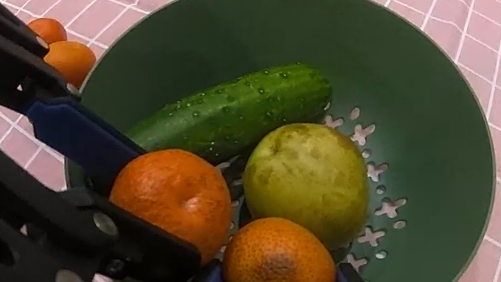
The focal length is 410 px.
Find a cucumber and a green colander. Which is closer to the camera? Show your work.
Cucumber: at (224, 120), depth ≈ 18.9 cm
Green colander: at (404, 103), depth ≈ 23.1 cm
Comparison: 18.9 < 23.1
Answer: cucumber
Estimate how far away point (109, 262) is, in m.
0.093
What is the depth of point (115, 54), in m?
0.189
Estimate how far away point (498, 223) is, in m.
0.246
